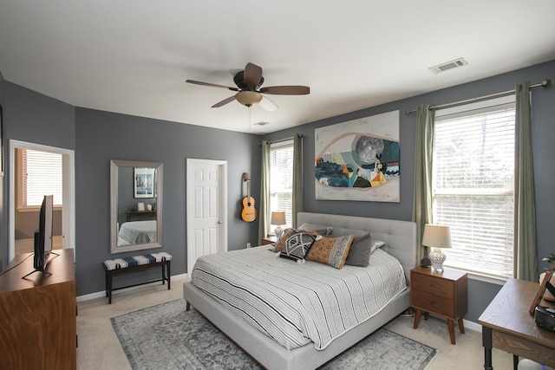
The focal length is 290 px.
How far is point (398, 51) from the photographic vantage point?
7.97 feet

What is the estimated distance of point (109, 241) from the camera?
425cm

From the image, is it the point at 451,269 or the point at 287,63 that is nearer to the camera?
the point at 287,63

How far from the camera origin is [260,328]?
235cm

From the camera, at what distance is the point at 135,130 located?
4.49 m

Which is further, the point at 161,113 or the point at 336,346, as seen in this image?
the point at 161,113

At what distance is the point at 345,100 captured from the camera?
373cm

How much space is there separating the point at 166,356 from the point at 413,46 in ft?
11.3

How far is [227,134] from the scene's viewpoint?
5543mm

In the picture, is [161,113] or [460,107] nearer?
[460,107]

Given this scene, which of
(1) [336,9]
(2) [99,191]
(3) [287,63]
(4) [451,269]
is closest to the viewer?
(1) [336,9]

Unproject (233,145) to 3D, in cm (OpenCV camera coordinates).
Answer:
(-86, -78, 562)

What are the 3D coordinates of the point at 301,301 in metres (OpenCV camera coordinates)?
(0.19, 0.93, 2.28)

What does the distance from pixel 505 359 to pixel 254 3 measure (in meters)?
3.50

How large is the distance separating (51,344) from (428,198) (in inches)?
144

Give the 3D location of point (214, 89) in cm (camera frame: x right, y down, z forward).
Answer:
(-72, -110, 329)

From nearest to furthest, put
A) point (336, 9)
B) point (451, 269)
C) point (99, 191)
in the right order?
point (336, 9) → point (451, 269) → point (99, 191)

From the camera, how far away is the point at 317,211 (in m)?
4.78

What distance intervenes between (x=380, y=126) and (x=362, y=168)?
62 centimetres

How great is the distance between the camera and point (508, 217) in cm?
286

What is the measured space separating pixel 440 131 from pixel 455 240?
1266 mm

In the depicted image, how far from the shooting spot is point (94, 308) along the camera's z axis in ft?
12.3

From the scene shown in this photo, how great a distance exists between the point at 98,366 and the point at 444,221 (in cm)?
377
